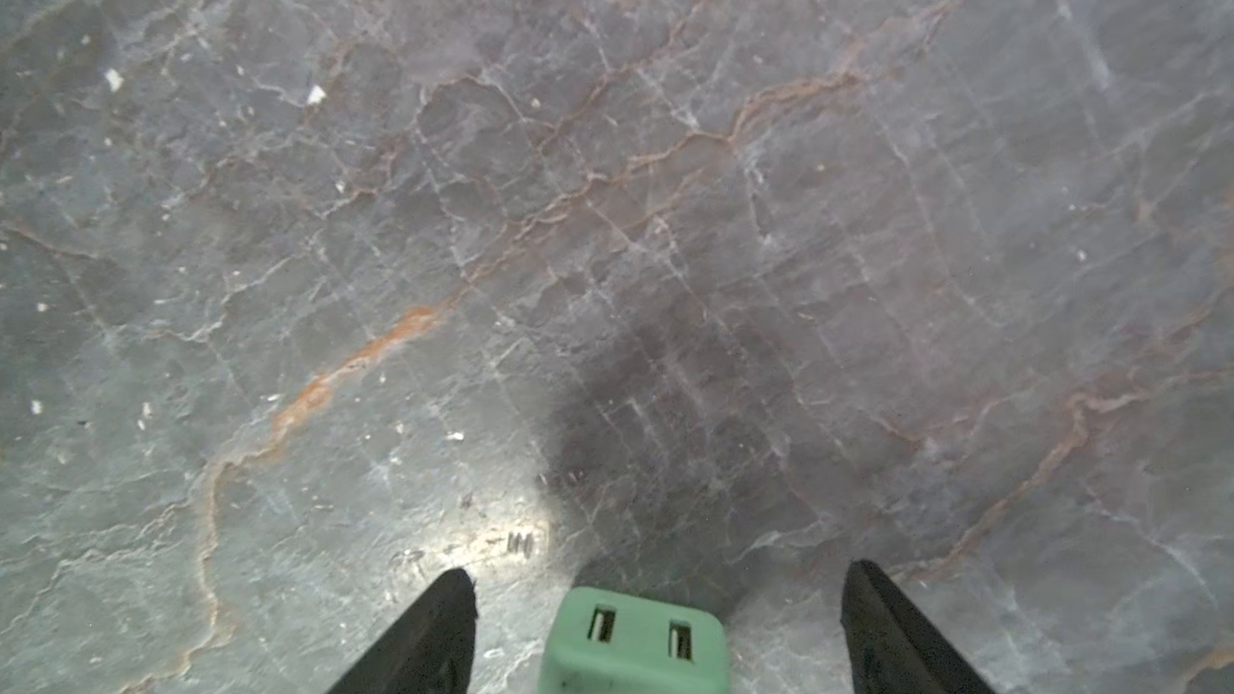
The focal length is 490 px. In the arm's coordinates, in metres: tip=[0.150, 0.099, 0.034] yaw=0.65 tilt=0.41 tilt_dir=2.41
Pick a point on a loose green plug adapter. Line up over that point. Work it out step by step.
Loose green plug adapter: at (631, 676)
Going straight down, the gripper lands at: (665, 536)
Gap right in the picture ~ -0.006 m
Gap up in the picture ~ -0.017 m
Picture right, in the arm's axes = (cos(yaw), sin(yaw)) = (cos(0.65), sin(0.65)) = (0.796, 0.605)
Picture up, in the arm's axes = (-sin(yaw), cos(yaw)) = (-0.605, 0.796)
Move = gap right * picture right + gap up * picture up = -0.006 * (0.796, 0.605) + (-0.017) * (-0.605, 0.796) = (0.006, -0.017) m
Target = tip + move = (0.150, 0.099) + (0.006, -0.017) = (0.156, 0.082) m
Distance to move = sqrt(0.006**2 + (-0.017)**2) = 0.018 m
Lined up before the move (within 0.02 m)? 0.018 < 0.02, so yes
